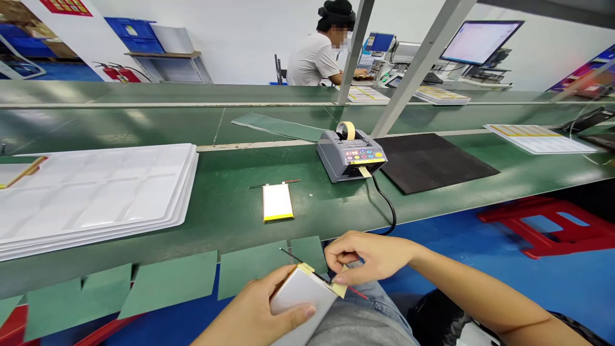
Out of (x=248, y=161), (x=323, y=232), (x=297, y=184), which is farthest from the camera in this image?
(x=248, y=161)

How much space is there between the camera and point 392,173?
1.545 feet

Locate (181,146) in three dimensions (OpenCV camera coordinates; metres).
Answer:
(-0.376, -0.097, 0.425)

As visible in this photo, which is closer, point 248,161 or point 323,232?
point 323,232

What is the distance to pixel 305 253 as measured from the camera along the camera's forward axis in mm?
290

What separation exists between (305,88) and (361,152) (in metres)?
1.387

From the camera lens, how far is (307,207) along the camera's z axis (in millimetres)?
370

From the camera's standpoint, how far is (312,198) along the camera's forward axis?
391 mm

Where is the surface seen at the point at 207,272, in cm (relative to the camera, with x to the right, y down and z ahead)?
(-18.8, 23.5, 26.5)

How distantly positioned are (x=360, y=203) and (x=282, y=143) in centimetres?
38.1

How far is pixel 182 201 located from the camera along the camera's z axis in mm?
343

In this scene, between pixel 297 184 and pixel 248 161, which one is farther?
pixel 248 161

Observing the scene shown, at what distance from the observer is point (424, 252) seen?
0.684ft

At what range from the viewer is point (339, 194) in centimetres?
41.0

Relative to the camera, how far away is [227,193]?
381mm

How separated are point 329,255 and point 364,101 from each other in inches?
43.95

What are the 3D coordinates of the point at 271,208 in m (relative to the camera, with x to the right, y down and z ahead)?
(-0.099, 0.109, 0.343)

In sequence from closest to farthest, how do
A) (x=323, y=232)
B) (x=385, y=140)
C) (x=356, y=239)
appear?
(x=356, y=239) < (x=323, y=232) < (x=385, y=140)

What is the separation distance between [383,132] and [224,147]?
0.600 m

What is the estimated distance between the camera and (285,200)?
1.200ft

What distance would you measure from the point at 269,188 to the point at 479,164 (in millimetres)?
789

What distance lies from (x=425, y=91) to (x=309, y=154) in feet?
4.294
